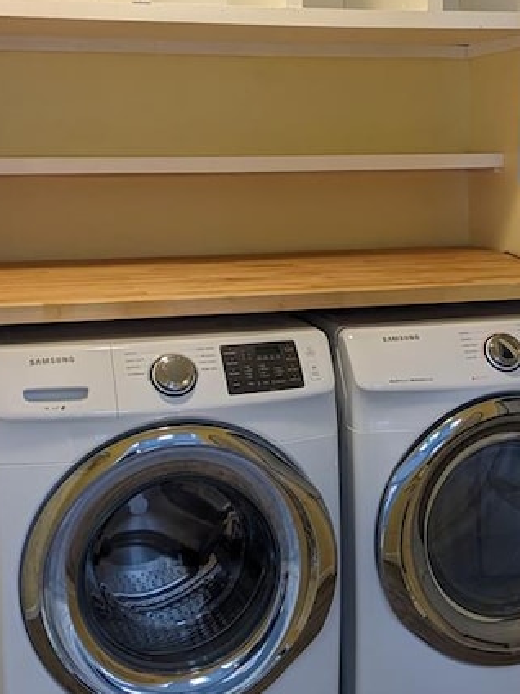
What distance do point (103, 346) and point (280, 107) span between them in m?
1.13

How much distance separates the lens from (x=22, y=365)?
224cm

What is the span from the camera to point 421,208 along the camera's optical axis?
3328 mm

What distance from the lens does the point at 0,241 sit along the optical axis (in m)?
3.02

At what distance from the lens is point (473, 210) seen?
3344mm

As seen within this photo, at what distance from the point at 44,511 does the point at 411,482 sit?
0.73 meters

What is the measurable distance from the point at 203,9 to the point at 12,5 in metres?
0.39

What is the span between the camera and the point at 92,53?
301 cm

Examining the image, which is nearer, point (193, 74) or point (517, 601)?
point (517, 601)

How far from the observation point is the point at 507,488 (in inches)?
101

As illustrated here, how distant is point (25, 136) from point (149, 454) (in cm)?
110

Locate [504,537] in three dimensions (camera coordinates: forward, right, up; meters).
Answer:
(2.59, 0.54, -0.42)

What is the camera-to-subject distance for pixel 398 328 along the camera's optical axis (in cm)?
246

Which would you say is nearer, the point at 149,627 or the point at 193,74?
the point at 149,627

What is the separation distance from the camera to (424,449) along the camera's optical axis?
95.1 inches

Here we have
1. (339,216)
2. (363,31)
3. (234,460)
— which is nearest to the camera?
(234,460)

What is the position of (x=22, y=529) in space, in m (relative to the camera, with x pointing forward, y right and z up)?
(2.23, -0.43, -0.33)

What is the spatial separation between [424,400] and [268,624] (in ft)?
1.79

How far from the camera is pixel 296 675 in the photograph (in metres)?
2.41

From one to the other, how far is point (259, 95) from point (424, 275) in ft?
2.60

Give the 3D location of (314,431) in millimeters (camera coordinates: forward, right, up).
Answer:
(2364, 110, -167)

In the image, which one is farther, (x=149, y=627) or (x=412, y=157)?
(x=412, y=157)

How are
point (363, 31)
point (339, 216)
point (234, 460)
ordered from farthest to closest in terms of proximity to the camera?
point (339, 216) > point (363, 31) > point (234, 460)
